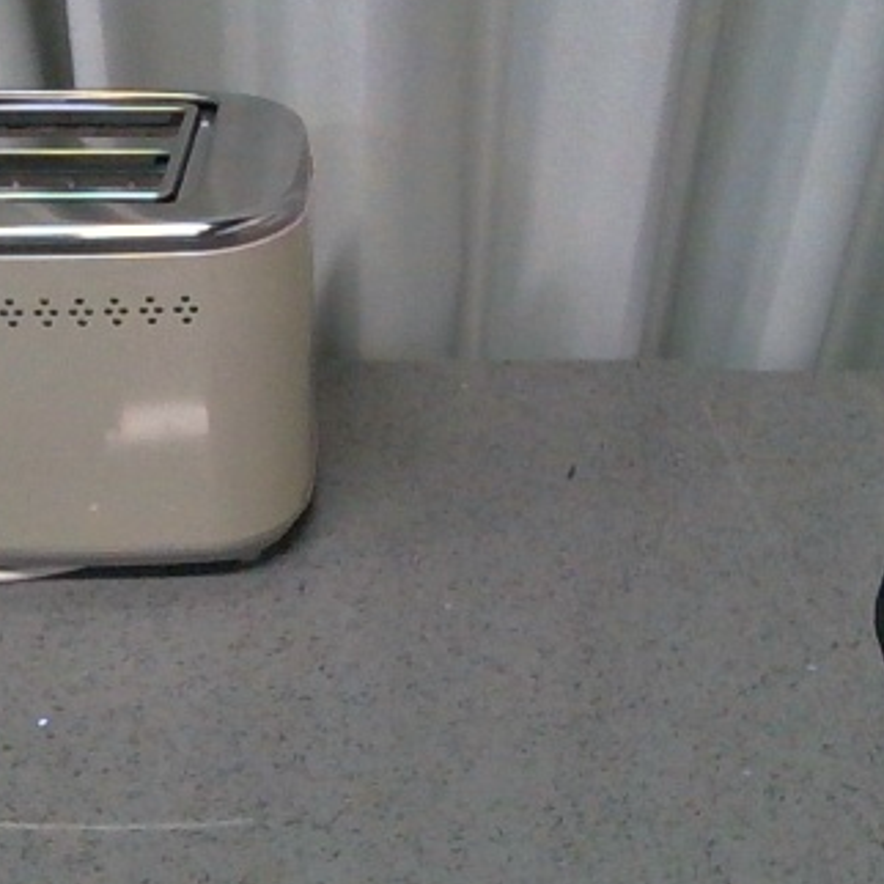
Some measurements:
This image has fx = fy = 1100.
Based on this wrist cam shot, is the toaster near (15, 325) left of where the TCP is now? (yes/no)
yes
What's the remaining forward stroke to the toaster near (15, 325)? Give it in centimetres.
Roughly 29.0 centimetres.
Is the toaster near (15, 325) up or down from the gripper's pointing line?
Down.
